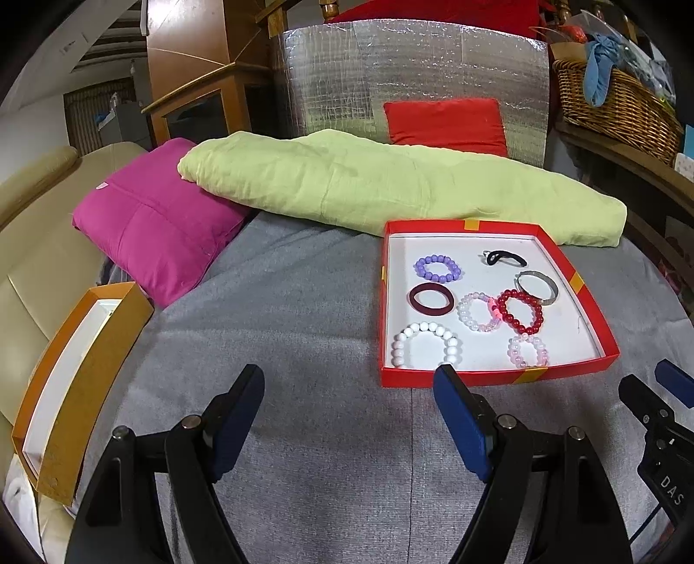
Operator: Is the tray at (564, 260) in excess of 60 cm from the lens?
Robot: no
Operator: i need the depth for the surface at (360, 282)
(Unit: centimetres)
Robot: 33.7
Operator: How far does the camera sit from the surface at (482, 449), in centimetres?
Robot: 6.3
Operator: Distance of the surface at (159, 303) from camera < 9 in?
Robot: no
